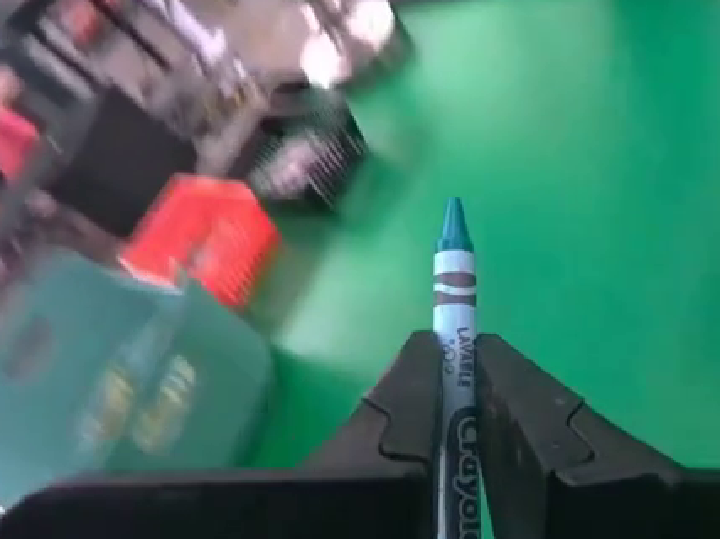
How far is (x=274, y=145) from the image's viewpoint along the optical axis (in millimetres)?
629

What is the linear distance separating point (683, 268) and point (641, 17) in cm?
23.9

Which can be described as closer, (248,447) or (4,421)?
(248,447)

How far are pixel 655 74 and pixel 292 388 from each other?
14.16 inches

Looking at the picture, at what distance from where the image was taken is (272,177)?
1.920 feet

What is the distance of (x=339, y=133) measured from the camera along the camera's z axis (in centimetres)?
51.5

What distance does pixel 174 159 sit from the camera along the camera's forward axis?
2.784 m

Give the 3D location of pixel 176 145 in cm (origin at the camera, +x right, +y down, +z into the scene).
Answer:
(-92.1, -62.7, 283.5)

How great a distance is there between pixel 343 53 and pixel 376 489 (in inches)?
24.88

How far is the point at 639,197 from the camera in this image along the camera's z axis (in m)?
0.335

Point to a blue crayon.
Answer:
(452, 319)

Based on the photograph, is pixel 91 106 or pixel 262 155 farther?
pixel 91 106

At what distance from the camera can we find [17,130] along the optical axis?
108.28 inches

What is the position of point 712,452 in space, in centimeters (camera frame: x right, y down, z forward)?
(16.6, 8.7, 24.3)

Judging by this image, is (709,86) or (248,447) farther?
(248,447)

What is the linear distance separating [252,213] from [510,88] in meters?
0.260

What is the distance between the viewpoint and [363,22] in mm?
615

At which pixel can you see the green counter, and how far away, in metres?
(639, 258), 0.314 metres

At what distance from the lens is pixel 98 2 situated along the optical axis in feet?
10.652
